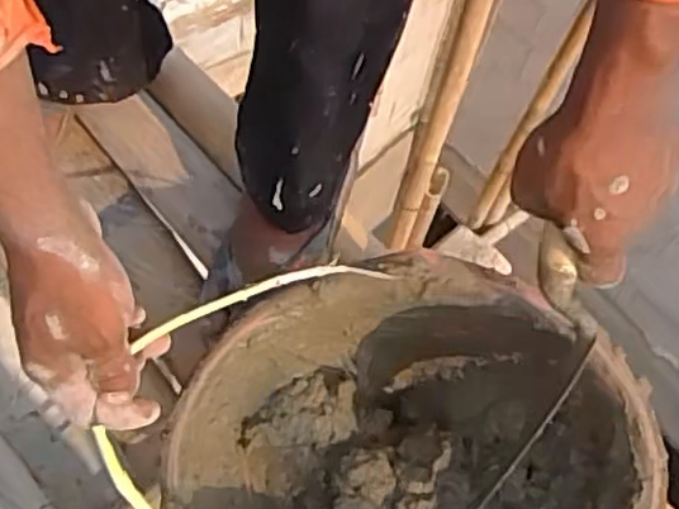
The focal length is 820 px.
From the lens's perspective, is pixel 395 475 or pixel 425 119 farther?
pixel 425 119

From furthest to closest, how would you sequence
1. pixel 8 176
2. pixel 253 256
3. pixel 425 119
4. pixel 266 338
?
pixel 425 119
pixel 253 256
pixel 266 338
pixel 8 176

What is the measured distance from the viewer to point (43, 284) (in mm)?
383

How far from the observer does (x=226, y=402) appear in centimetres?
55.8

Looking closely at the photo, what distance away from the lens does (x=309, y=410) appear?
0.594 m

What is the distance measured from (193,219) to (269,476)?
30.4cm

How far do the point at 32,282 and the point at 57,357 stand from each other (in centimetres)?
4.3

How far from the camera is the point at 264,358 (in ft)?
1.892

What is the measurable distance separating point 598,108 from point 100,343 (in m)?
0.267

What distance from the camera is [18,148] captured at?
1.213 feet

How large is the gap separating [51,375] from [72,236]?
0.075m

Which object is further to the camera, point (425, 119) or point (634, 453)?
point (425, 119)

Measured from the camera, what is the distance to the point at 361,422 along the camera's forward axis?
61.4 centimetres

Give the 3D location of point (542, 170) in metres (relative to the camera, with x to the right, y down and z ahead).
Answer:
(0.106, -0.043, 0.449)

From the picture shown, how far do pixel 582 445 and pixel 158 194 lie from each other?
1.607ft

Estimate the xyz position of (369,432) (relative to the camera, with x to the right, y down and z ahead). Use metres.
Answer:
(0.022, 0.134, 0.611)

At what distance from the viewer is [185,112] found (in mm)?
857

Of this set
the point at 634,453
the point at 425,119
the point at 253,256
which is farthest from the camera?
the point at 425,119

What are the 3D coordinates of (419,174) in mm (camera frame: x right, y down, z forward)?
(210, -210, 2233)

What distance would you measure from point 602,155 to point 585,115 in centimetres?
2.3

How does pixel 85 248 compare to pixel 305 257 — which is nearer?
pixel 85 248

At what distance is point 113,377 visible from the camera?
0.419 m

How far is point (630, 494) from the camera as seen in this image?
49.5 centimetres
